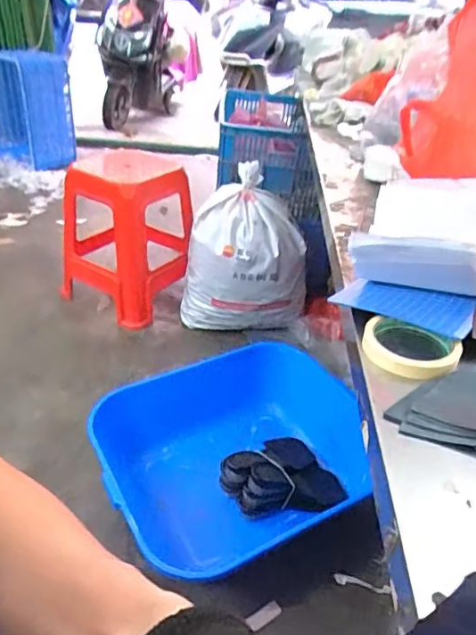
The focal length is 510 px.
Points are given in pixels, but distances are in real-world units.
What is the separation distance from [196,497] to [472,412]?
0.96 metres

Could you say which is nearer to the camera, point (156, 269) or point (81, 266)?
point (81, 266)

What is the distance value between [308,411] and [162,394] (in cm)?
38.8

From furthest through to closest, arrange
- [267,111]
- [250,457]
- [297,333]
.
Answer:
1. [267,111]
2. [297,333]
3. [250,457]

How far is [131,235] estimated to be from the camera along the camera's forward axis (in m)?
1.60

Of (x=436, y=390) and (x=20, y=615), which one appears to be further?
(x=436, y=390)

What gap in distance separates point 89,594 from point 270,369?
1.13 m

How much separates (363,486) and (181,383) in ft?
1.73

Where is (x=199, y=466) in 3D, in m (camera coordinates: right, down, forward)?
(-0.100, 0.383, 1.299)

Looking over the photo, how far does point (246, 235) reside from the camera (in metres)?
1.46

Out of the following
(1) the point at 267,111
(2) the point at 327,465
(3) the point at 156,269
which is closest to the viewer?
(2) the point at 327,465

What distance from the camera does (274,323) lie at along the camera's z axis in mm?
1690

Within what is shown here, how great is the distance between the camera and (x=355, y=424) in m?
1.28

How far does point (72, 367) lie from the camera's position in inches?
65.27

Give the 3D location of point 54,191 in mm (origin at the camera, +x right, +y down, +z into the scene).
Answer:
(-959, -660, 2638)

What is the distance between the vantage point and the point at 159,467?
1.28m

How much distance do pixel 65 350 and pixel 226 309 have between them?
1.861 feet

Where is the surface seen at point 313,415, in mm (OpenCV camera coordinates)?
(197, 255, 1328)

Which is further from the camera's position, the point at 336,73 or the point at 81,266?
the point at 81,266

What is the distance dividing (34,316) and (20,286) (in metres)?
0.18

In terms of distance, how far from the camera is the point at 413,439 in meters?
0.42

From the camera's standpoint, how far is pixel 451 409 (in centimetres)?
43.6

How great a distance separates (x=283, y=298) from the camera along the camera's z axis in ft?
5.29
